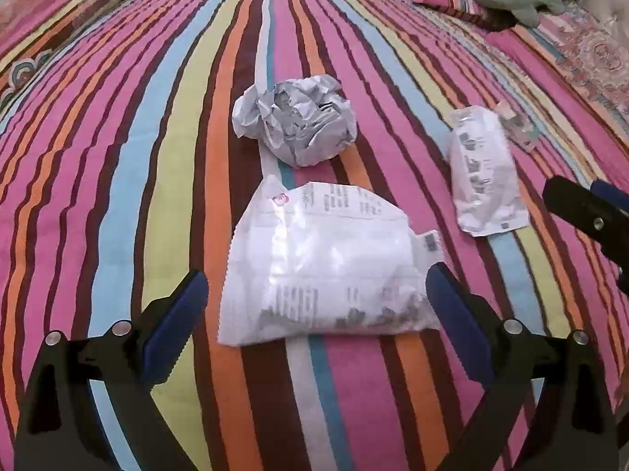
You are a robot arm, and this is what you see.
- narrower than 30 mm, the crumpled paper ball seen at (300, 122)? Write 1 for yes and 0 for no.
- 0
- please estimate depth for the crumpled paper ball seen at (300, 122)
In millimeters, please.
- Roughly 159 mm.
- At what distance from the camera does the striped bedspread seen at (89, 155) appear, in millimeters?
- Looks like 174 mm.
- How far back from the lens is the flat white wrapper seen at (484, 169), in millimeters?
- Around 171 mm.
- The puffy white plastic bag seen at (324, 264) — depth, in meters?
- Somewhere near 0.120 m.
